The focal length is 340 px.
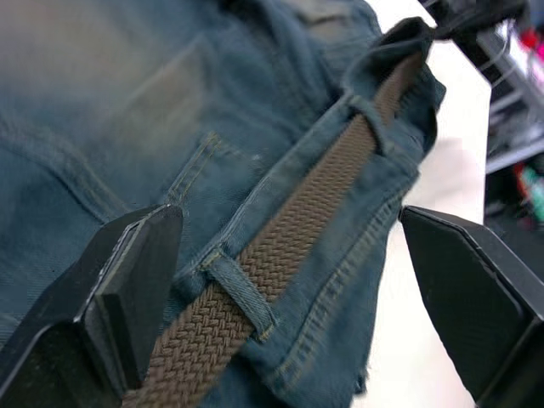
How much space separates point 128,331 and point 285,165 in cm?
17.1

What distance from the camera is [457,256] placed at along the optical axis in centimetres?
7.4

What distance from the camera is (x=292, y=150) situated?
0.754 ft

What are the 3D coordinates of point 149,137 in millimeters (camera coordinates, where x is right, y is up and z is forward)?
(-76, 41, 210)

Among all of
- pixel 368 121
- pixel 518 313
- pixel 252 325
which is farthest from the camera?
pixel 368 121

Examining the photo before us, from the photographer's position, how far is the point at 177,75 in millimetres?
240

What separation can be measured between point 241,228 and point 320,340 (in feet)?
0.248

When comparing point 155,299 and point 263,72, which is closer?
point 155,299

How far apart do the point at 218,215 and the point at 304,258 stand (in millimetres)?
57

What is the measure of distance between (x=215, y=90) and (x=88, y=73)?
8.3 cm

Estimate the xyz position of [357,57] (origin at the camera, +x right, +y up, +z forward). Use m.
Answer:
(0.078, 0.131, 0.303)

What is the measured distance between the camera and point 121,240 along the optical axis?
70 millimetres

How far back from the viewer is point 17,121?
0.576 feet

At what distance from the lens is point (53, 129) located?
0.183m

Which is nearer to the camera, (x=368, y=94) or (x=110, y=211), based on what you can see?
(x=110, y=211)

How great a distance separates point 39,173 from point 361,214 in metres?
0.199

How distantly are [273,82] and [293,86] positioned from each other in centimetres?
1.8

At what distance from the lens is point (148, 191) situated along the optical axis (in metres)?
0.195

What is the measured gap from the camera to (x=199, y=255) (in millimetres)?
175

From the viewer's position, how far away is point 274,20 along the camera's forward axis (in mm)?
287

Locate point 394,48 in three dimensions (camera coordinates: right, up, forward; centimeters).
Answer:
(10.8, 13.4, 29.1)

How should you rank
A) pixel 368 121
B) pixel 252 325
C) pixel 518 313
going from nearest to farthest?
pixel 518 313 → pixel 252 325 → pixel 368 121

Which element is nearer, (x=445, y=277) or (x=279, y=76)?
(x=445, y=277)
